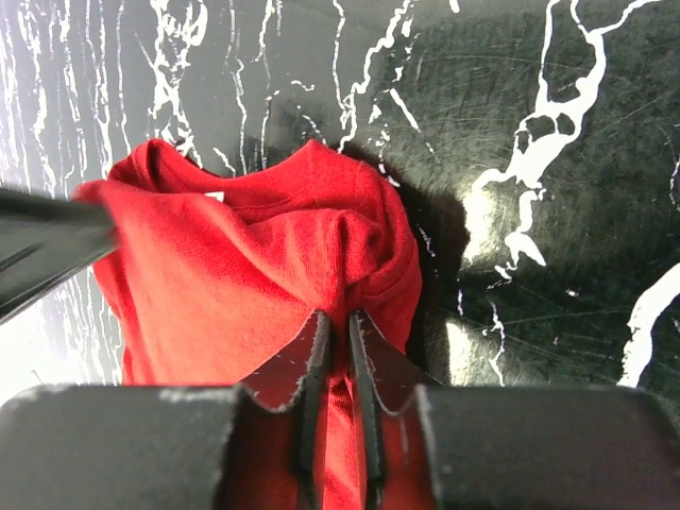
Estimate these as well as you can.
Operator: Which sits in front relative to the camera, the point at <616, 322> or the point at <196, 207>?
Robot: point at <616, 322>
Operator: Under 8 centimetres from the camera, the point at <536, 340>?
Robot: nope
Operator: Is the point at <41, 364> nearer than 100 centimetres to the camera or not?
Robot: yep
